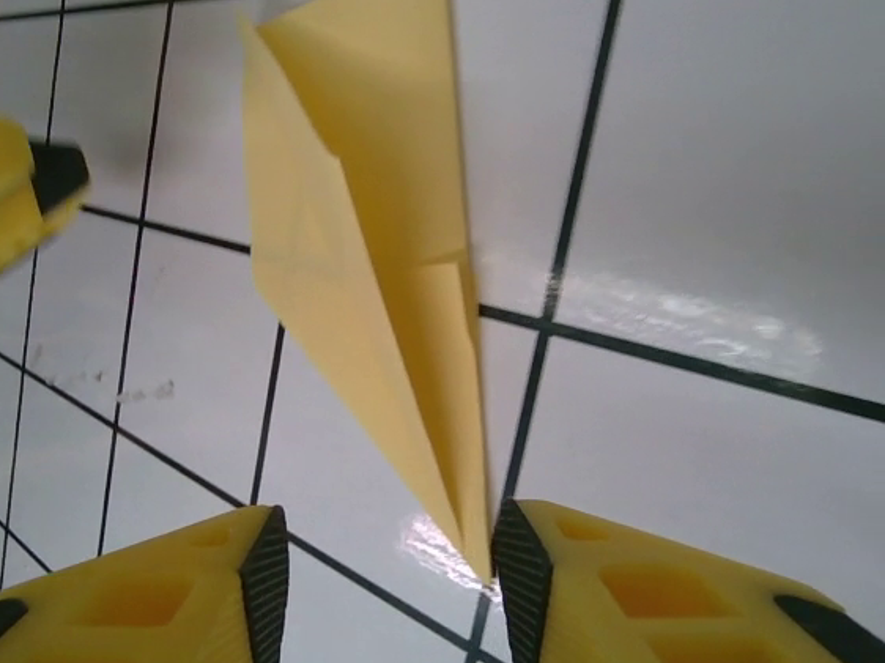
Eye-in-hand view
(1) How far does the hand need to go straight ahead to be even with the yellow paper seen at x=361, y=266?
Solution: 12 cm.
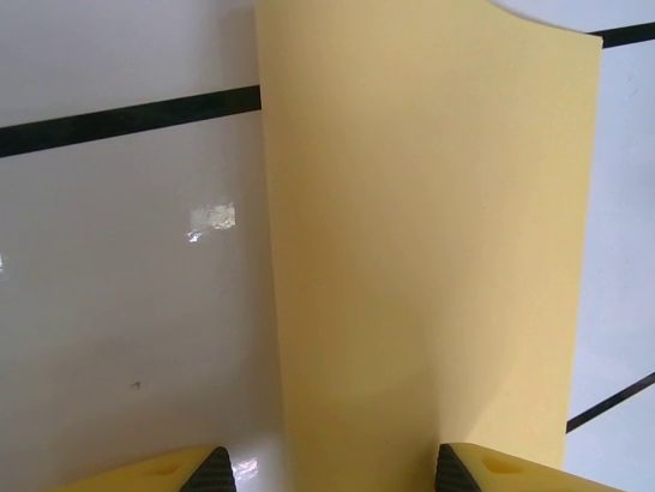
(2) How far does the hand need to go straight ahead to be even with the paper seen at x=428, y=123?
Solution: 3 cm.
